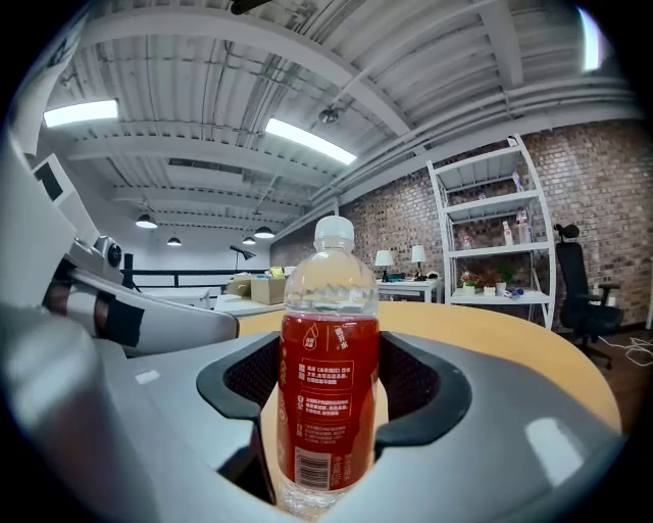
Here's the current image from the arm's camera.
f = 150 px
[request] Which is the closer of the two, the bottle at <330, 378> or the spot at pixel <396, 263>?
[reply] The bottle at <330, 378>
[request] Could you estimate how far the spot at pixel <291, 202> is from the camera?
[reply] Around 4.33 meters
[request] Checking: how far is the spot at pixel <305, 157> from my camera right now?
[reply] Around 2.52 meters
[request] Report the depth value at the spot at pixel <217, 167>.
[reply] Around 2.12 meters
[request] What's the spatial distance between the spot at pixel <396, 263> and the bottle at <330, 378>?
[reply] Around 2.44 meters
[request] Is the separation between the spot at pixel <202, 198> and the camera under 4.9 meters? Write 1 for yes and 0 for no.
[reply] 1
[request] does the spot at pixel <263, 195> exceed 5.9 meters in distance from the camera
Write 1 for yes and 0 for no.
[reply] 0
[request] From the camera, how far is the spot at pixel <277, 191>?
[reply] Around 3.19 meters
